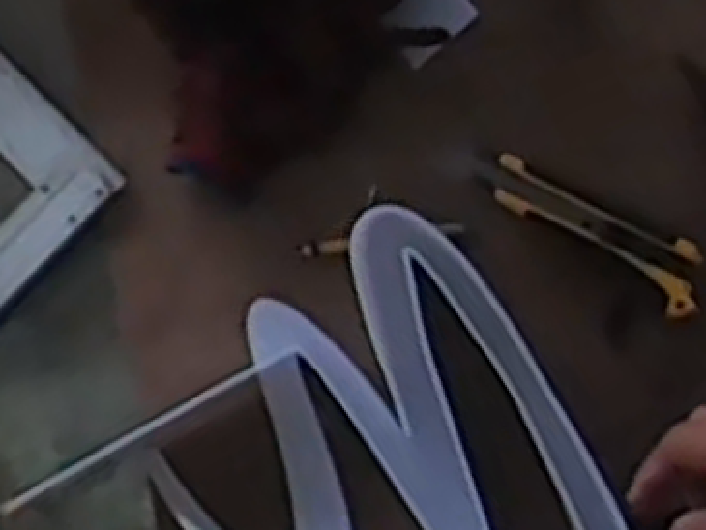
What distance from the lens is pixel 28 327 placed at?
2.821ft

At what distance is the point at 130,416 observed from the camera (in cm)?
83.9

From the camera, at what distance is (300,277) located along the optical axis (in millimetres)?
829

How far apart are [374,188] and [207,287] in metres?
0.108

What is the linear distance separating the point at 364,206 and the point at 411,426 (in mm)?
124

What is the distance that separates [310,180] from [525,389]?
16.5 cm

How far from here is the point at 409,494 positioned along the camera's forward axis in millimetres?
798

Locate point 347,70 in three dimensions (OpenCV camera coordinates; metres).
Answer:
(-0.003, -0.108, 0.827)

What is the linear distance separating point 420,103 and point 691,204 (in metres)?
0.162

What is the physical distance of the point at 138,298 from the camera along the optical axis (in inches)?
33.30

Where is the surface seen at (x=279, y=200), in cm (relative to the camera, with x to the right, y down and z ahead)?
(-4.0, -3.6, 83.0)

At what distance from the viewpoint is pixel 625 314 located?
826mm

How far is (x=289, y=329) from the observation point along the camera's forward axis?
82.3 centimetres

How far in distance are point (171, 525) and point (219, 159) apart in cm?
20.2

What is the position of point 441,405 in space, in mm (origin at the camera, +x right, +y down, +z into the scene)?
(48, 75, 800)

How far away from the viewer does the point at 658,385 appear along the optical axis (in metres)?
0.822

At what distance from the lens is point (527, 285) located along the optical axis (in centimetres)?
83.1

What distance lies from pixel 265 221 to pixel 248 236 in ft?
0.043
